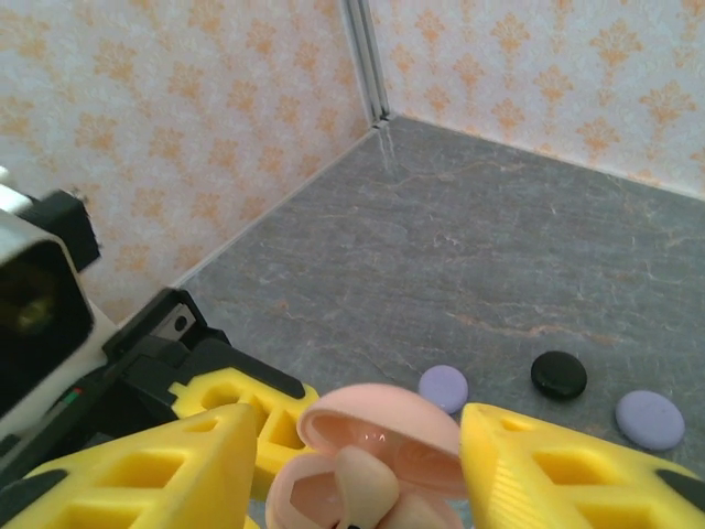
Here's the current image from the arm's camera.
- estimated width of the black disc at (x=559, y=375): 4.9 cm
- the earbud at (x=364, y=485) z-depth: 10.0 cm
